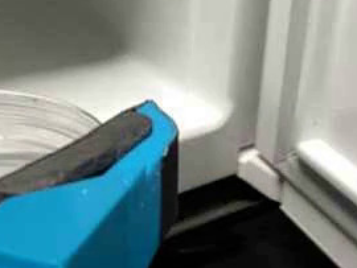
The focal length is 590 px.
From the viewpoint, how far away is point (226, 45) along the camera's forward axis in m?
0.318

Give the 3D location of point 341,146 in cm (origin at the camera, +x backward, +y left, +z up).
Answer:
(-27.6, -7.3, -0.5)

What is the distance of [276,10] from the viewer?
0.945 ft

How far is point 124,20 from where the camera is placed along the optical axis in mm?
418

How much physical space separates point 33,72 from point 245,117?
0.160 metres

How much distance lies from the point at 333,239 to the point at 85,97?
16.8 centimetres

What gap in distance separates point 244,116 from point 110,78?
0.357 feet

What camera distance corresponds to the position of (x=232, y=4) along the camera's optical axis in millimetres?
307

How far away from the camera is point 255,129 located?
13.29 inches

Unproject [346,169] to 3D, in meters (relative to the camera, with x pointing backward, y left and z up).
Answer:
(-0.270, -0.073, -0.015)

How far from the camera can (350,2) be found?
254 millimetres

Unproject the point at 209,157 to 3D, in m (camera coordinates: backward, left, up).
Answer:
(-0.339, -0.017, -0.013)

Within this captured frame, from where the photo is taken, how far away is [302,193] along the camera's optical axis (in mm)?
311

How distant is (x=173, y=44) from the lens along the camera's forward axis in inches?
14.37

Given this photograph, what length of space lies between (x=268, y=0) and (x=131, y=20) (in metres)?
0.136

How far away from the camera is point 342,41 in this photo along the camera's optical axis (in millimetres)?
264
